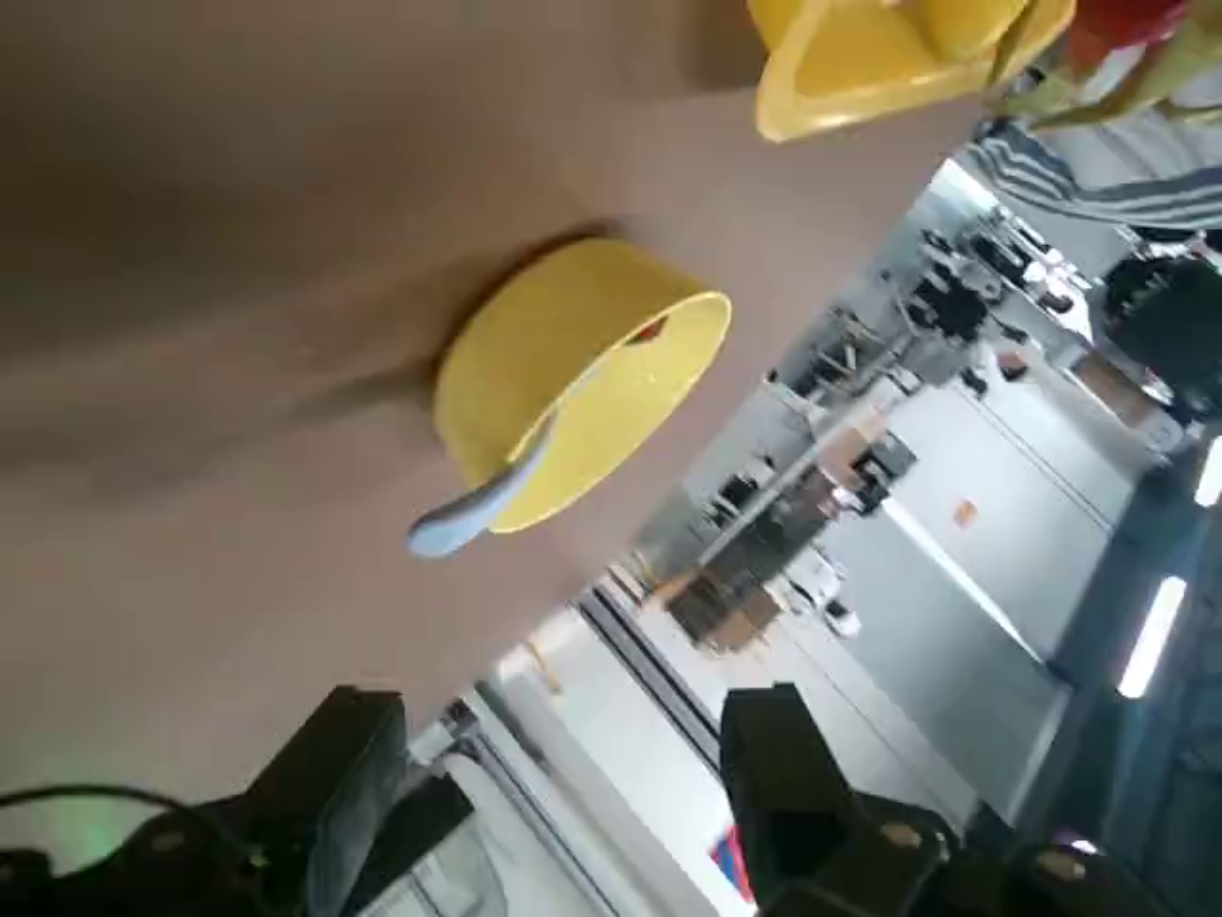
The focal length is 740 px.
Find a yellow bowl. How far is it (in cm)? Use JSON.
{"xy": [575, 342], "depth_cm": 21.7}
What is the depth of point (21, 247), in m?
0.124
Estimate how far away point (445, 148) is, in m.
0.175
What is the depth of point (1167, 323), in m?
1.720
